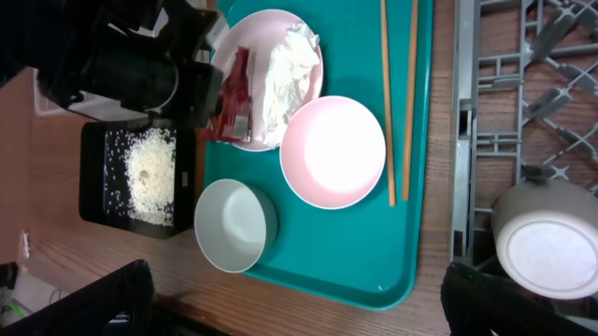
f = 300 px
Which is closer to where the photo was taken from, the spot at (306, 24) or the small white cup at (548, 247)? The small white cup at (548, 247).
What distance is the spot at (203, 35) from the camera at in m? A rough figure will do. 0.31 meters.
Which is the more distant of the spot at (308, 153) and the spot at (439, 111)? The spot at (308, 153).
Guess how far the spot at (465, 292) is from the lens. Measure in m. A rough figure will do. 0.08 meters.
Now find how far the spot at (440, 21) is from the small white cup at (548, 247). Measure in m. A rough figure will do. 0.24 meters.
